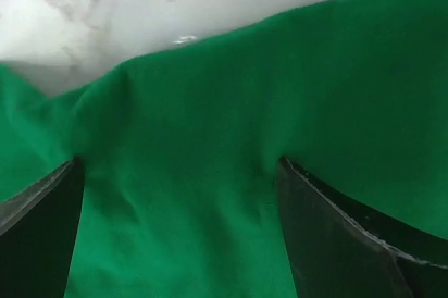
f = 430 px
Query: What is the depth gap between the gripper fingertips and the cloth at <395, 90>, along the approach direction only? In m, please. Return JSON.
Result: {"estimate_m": 0.006}
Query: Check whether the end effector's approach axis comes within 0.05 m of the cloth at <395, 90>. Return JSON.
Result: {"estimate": false}
